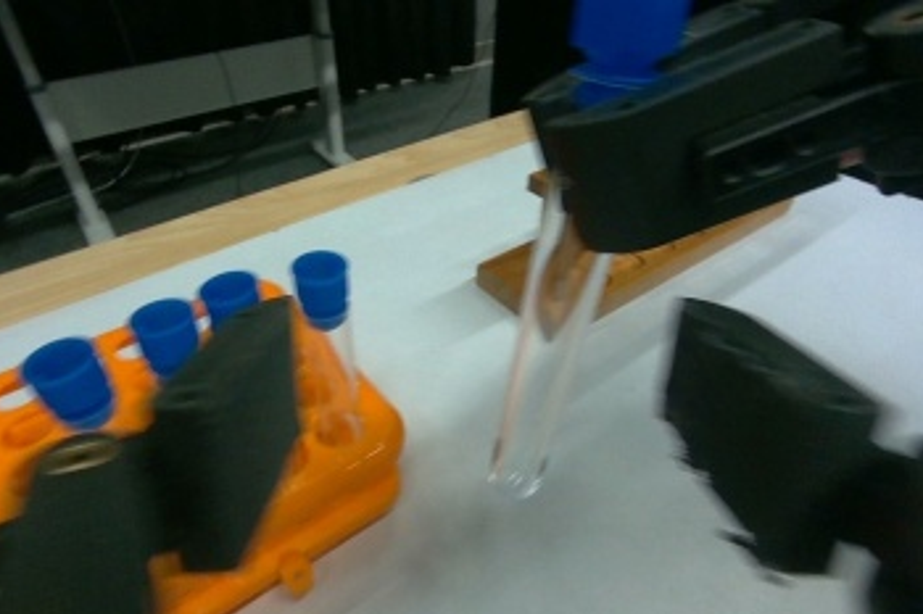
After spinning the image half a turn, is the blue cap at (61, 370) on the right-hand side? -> Yes.
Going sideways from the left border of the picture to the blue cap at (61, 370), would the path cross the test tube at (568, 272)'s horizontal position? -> No.
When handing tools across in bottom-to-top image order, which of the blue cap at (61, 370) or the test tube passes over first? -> The blue cap.
